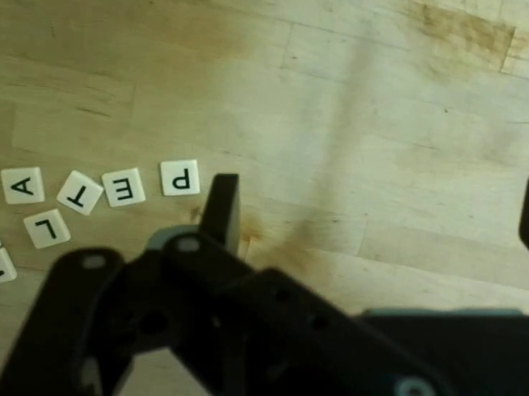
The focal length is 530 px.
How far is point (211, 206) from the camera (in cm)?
13.4
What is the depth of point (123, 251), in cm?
28.5
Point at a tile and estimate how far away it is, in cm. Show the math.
Position in the image: (123, 186)
Endpoints: (105, 192), (141, 183)
Size in the image = √((141 − 105)² + (192 − 183)²) = 37 px
True size ≈ 1.9 cm
Depth = focal length × true size ÷ size in the image = 530 × 1.9 ÷ 37 = 27.2 cm
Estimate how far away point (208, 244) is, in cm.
11.6
